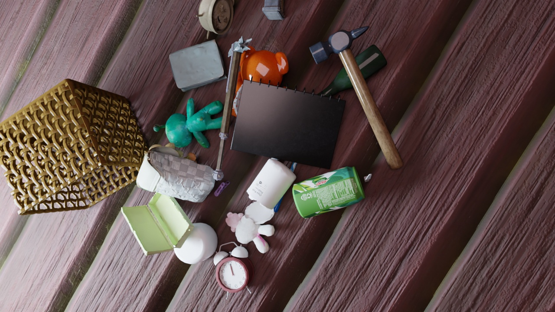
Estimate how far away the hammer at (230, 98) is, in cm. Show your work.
Edge pixels: (242, 37), (213, 177)
Actual span parallel to the image plane ≈ 32.8 cm
Apparent span = √((242 − 213)² + (177 − 37)²) = 143 px
Focal length ≈ 400 px
Distance = focal length × actual span / apparent span = 400 × 32.8 / 143 = 91.7 cm
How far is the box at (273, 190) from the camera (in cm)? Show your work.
Edge pixels: (283, 164), (250, 217)
Actual span parallel to the image plane ≈ 14.5 cm
Apparent span = √((283 − 250)² + (217 − 164)²) = 62 px
Distance = focal length × actual span / apparent span = 400 × 14.5 / 62 = 93.5 cm
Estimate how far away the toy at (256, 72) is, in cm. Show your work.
Edge pixels: (248, 46), (236, 115)
Actual span parallel to the image plane ≈ 16.4 cm
Apparent span = √((248 − 236)² + (115 − 46)²) = 70 px
Distance = focal length × actual span / apparent span = 400 × 16.4 / 70 = 93.7 cm
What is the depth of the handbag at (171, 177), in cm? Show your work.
Edge pixels: (142, 162), (214, 186)
Actual span parallel to the image plane ≈ 18.1 cm
Apparent span = √((214 − 142)² + (186 − 162)²) = 76 px
Distance = focal length × actual span / apparent span = 400 × 18.1 / 76 = 95.3 cm
